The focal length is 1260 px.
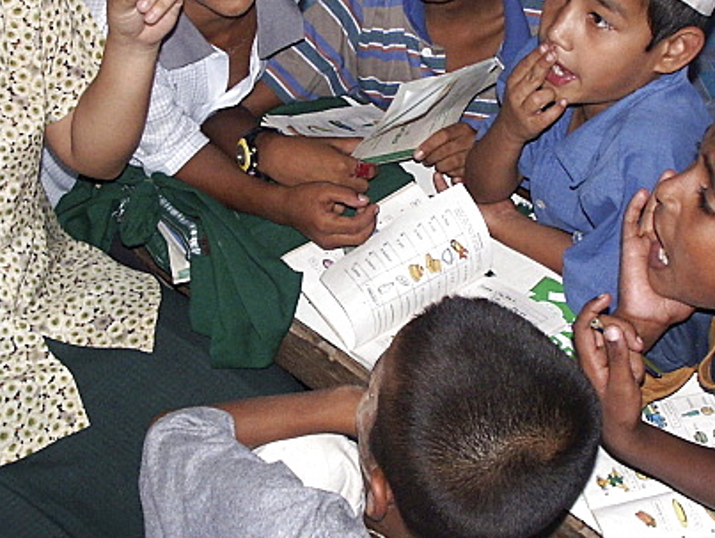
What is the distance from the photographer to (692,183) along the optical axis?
71.9 inches

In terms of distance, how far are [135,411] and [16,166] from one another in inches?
19.0

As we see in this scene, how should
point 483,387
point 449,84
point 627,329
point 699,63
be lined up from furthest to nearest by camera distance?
1. point 699,63
2. point 449,84
3. point 627,329
4. point 483,387

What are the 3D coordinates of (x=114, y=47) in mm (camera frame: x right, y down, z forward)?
(-398, -364, 2048)

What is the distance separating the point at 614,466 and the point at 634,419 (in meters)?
0.17

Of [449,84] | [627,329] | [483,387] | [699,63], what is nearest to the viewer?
[483,387]

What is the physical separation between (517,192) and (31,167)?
0.97 m

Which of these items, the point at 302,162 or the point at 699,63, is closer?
the point at 302,162

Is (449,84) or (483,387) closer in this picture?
(483,387)

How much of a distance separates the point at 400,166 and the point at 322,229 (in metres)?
0.34

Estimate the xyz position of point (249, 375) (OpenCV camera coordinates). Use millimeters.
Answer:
(-199, 194, 2336)

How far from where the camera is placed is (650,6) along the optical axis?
213cm

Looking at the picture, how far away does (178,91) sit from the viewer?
244cm

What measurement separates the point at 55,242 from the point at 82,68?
337mm

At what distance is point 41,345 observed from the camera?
220 cm

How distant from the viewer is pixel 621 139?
216 cm

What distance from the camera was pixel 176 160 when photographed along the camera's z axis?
2408mm

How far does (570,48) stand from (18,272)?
1.02 metres

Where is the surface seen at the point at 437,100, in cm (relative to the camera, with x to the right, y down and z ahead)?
(14, -29, 216)

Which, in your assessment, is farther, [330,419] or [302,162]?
[302,162]

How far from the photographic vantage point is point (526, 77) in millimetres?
2102

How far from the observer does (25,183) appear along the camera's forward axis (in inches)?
82.8

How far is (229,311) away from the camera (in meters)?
2.21
